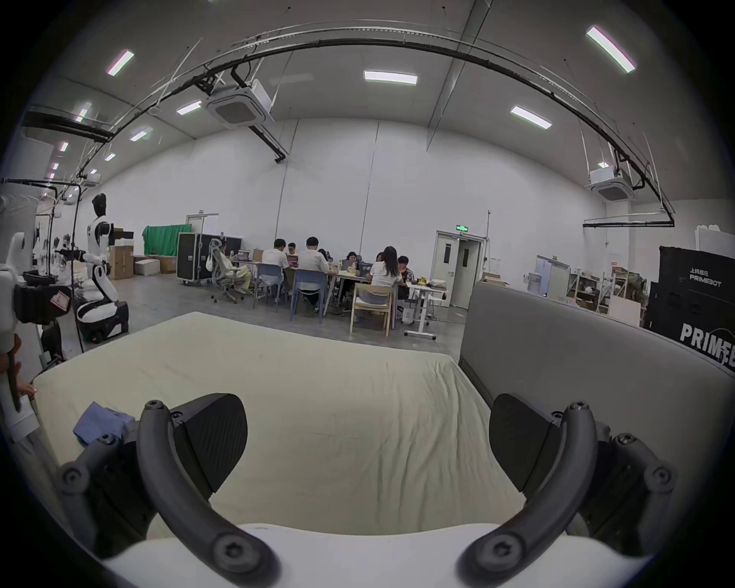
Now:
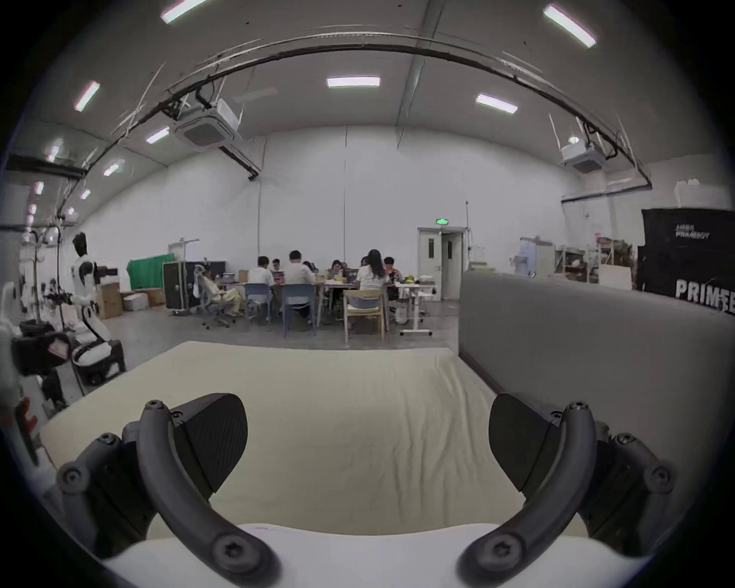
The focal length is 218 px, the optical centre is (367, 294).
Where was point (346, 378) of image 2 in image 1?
[346, 368]
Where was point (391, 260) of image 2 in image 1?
[405, 259]
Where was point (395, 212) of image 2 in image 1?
[416, 213]
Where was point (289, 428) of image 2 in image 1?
[284, 409]
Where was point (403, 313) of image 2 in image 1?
[410, 313]
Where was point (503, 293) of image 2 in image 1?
[511, 308]
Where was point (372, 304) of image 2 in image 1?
[381, 300]
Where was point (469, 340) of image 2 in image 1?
[470, 349]
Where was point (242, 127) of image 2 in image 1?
[275, 109]
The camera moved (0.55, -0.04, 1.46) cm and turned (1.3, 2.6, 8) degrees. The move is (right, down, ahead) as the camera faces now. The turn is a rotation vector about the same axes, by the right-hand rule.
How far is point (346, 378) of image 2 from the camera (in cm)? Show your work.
Same point in image 1: (346, 368)
Lens distortion: small
With the camera's turn undone = (346, 368) rotated by (-1.3, -2.6, -8) degrees = (347, 377)
Shift in x = 347 − 346 = 1 px, too small to triangulate
Depth ≈ 100.9 cm
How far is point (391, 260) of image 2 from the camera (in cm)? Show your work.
Same point in image 1: (405, 259)
Lens distortion: small
With the camera's turn undone = (405, 259) rotated by (-1.3, -2.6, -8) degrees = (390, 260)
Shift in x = 390 − 391 = -1 px, too small to triangulate
Depth ≈ 458.9 cm
